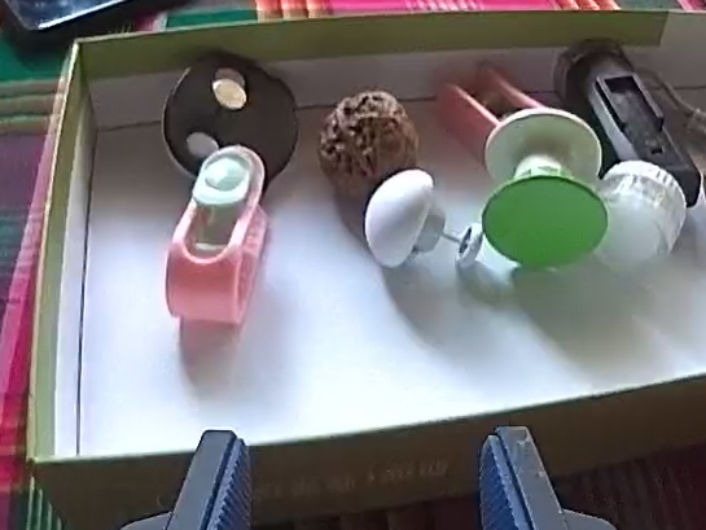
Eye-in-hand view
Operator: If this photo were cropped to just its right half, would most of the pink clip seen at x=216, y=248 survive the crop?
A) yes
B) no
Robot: B
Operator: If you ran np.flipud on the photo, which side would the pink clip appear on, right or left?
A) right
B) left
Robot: B
